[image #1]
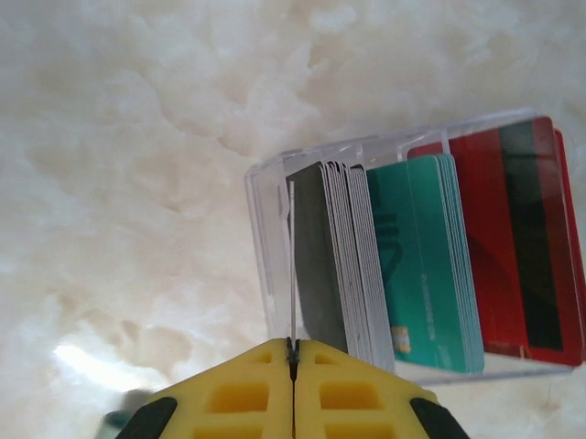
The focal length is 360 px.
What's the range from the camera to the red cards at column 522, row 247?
~134 mm
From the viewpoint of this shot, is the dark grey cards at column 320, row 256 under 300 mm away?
yes
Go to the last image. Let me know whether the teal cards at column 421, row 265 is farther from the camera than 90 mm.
yes
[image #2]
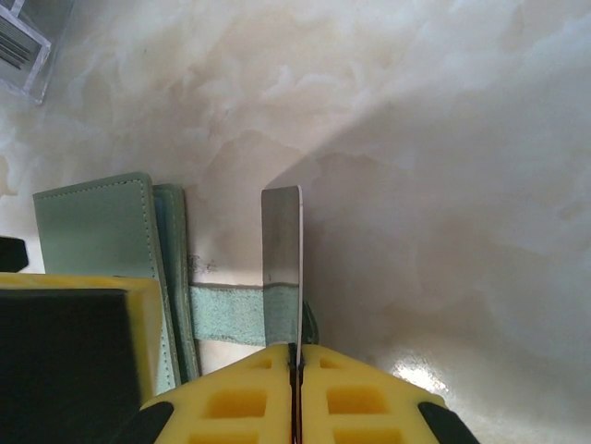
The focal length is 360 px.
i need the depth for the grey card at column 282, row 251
~117 mm
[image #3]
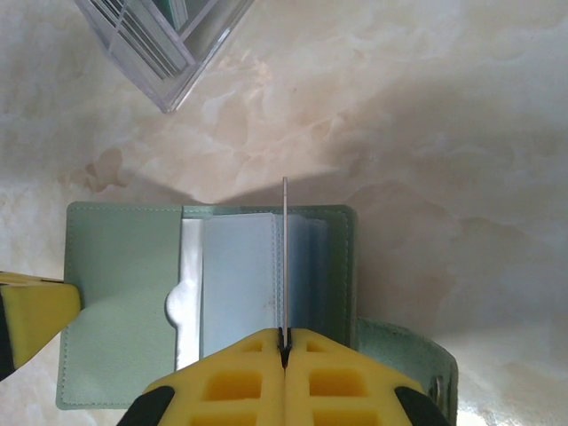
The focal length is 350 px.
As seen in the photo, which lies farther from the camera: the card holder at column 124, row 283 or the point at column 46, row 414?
the point at column 46, row 414
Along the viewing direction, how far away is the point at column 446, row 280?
~125 mm
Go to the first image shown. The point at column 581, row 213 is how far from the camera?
~200 mm
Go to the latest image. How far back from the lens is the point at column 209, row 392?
~67 mm
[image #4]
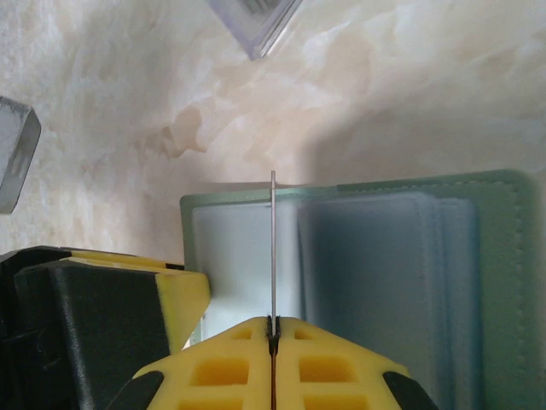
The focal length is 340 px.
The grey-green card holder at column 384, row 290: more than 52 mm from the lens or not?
yes
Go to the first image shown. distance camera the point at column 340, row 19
~197 mm
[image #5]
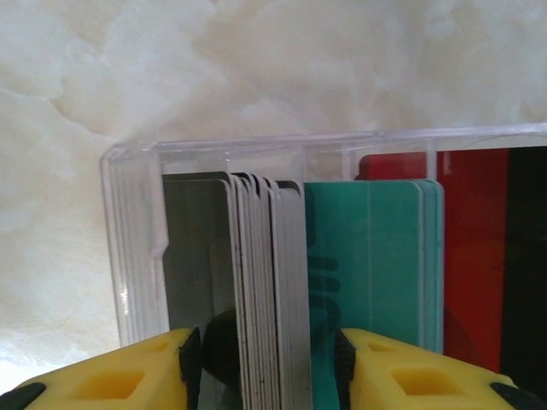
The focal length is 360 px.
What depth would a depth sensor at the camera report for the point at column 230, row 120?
~130 mm
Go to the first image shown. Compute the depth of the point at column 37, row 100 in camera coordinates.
~192 mm
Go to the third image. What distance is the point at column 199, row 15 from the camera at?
~185 mm
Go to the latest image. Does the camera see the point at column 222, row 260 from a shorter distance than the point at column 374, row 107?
yes
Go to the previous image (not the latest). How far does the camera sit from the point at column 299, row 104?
~140 mm
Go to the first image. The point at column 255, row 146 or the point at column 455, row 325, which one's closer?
the point at column 455, row 325
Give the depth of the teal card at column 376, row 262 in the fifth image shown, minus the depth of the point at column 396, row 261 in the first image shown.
-67 mm
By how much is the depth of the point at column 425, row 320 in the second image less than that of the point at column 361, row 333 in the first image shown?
34 mm
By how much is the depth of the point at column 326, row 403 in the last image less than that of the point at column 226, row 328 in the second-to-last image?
80 mm
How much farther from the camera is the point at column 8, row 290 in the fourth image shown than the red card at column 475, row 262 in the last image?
23 mm
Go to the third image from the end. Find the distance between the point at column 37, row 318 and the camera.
~149 mm
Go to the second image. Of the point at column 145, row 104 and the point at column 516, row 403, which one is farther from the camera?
the point at column 145, row 104
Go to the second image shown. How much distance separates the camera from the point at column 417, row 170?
~101 mm
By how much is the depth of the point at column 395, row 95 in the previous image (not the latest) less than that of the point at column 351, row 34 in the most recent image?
27 mm
